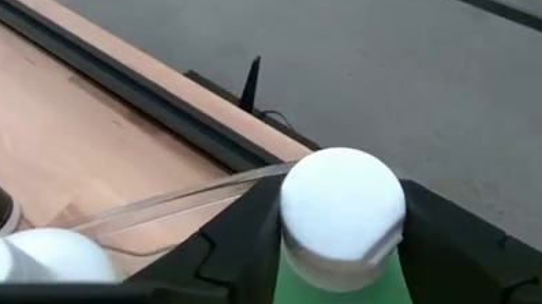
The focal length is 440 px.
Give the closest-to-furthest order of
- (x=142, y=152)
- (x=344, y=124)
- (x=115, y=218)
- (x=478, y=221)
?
(x=478, y=221), (x=115, y=218), (x=142, y=152), (x=344, y=124)

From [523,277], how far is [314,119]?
1344 mm

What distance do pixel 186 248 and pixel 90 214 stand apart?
0.769 ft

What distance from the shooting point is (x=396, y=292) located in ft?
0.365

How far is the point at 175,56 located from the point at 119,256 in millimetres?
1393

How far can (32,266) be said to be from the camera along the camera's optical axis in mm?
103

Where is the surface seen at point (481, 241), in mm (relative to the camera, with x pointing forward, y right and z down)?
(71, 34, 15)

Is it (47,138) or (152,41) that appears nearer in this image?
(47,138)

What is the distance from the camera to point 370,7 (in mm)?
1652

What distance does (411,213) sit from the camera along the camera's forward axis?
0.298ft

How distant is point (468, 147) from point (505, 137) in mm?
126

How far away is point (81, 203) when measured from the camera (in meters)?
0.288

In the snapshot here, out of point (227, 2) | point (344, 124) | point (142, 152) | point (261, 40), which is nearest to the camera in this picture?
point (142, 152)

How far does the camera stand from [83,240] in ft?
0.407

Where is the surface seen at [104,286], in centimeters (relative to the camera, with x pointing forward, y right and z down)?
(3.8, -1.4, 1.1)

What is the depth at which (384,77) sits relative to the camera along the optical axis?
1.465 m

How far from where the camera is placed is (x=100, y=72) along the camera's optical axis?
1.065ft

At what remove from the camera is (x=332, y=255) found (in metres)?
0.090

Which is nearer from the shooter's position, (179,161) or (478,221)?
(478,221)

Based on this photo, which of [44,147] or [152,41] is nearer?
[44,147]

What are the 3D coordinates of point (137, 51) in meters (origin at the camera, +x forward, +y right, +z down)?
(0.355, -0.106, -0.081)

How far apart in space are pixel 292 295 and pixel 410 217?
0.037 meters

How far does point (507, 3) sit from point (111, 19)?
1521 millimetres
